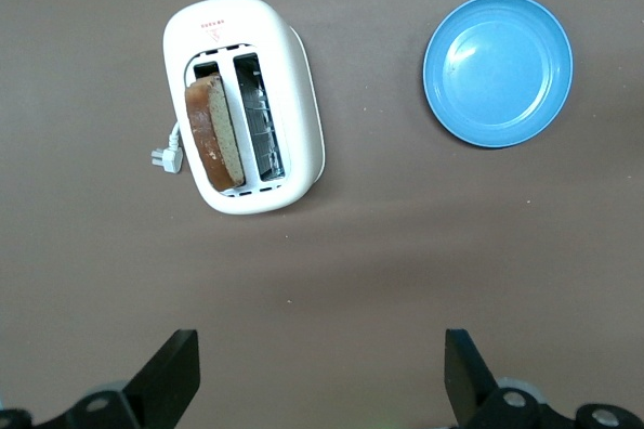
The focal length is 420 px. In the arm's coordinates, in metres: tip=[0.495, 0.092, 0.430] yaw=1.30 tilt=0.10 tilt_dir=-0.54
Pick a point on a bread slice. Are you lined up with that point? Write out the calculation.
Bread slice: at (206, 99)
Spot straight below the gripper: (350, 168)
Error right in the picture ≈ -0.119 m
Error up in the picture ≈ 0.097 m
Picture right, in the arm's axes = (cos(yaw), sin(yaw)) = (cos(1.30), sin(1.30)) = (0.267, 0.964)
Picture up, in the arm's axes = (-sin(yaw), cos(yaw)) = (-0.964, 0.267)
Move = error right × picture right + error up × picture up = -0.119 × (0.267, 0.964) + 0.097 × (-0.964, 0.267) = (-0.125, -0.089) m
Goal = tip + move = (0.495, 0.092) + (-0.125, -0.089) = (0.370, 0.003) m
Distance to move = √((-0.125)² + (-0.089)²) = 0.153 m
Lined up (within 0.02 m)? 0.153 ≥ 0.02, so no
